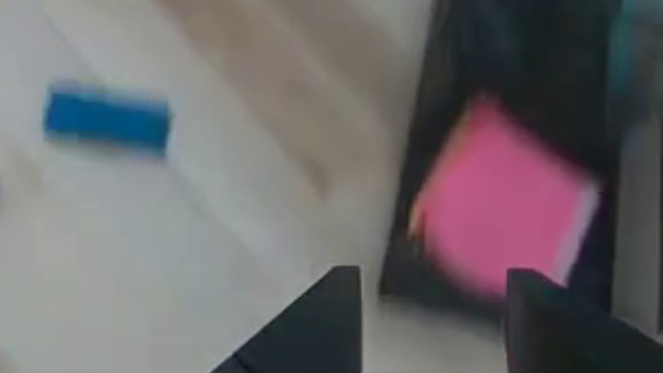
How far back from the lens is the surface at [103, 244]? 297 millimetres.
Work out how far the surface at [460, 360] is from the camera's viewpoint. 304 millimetres.
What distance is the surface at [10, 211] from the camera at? 295 millimetres.
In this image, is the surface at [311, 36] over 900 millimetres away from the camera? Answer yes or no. No.
